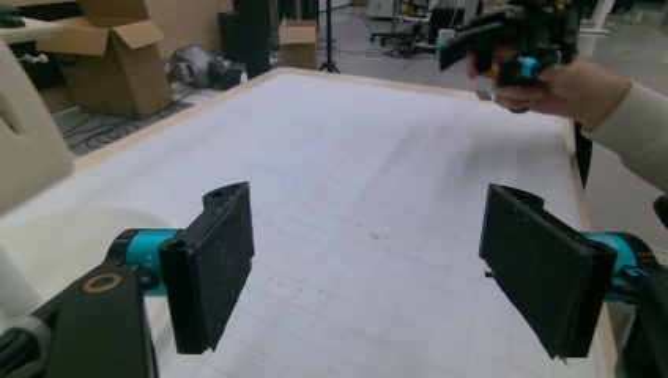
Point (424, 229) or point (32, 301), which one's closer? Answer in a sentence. Of point (32, 301) and point (424, 229), the lower depth value goes to point (32, 301).
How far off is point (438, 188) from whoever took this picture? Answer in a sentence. Looking through the camera, point (438, 188) is about 35.5 cm away.
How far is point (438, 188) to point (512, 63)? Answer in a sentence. Between point (438, 188) and point (512, 63), the distance is 13.2 cm.
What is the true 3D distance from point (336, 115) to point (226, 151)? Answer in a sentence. From point (336, 115) to point (226, 151) it is 17.7 cm.
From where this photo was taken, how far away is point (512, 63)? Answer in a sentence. Point (512, 63) appears at a camera distance of 29.2 cm.
